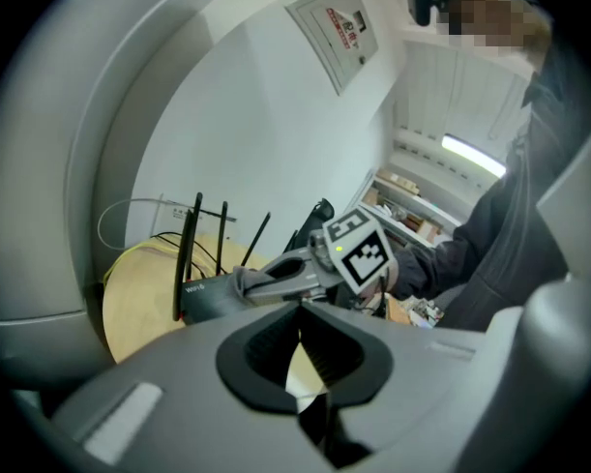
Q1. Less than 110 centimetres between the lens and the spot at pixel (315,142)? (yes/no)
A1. Yes

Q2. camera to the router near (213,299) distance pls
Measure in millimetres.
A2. 258 millimetres

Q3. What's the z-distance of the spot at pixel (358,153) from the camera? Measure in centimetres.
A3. 118.5 centimetres

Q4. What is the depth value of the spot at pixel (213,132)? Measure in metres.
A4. 0.355 metres

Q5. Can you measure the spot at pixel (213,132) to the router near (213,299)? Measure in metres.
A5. 0.464 metres

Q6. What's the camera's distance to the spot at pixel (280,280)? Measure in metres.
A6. 0.188 metres

